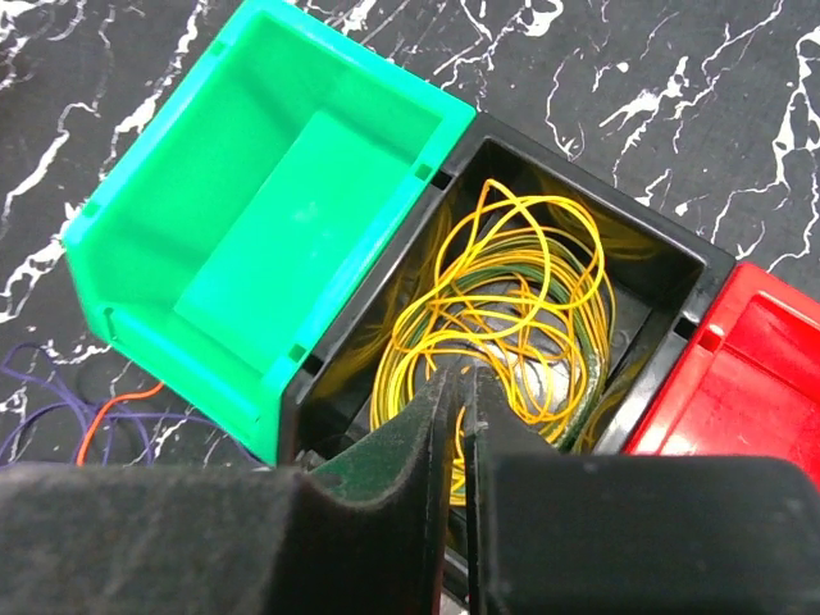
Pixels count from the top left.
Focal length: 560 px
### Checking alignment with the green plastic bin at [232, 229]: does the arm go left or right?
left

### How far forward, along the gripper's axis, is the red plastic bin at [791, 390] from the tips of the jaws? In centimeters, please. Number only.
6.1

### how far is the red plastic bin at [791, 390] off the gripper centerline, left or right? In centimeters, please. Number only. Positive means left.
-15.8

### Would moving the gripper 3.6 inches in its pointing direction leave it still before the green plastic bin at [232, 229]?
Yes

